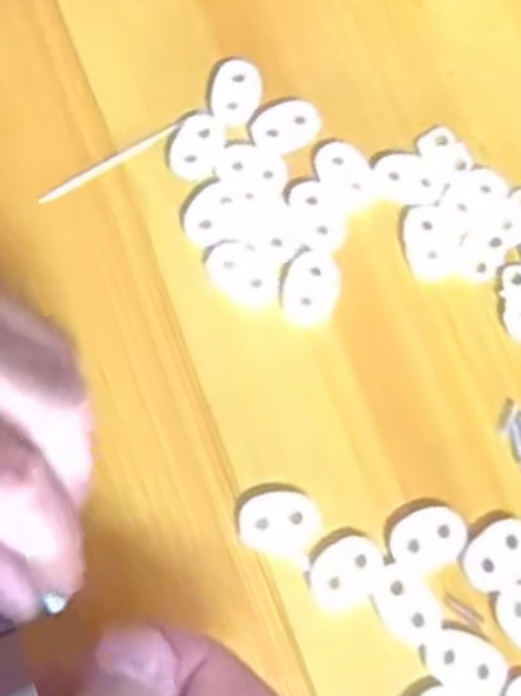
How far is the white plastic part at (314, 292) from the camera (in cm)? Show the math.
Edge pixels: (310, 248), (310, 326)
Physical size ~ 2.5 cm
Apparent size = 326 - 248 = 78 px
Focal length ~ 1170 px
Distance = focal length * physical size / apparent size = 1170 * 2.5 / 78 = 37.5 cm
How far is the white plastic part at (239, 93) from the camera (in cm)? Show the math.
Edge pixels: (235, 58), (235, 127)
Physical size ~ 2.3 cm
Apparent size = 127 - 58 = 69 px
Distance = focal length * physical size / apparent size = 1170 * 2.3 / 69 = 39.0 cm
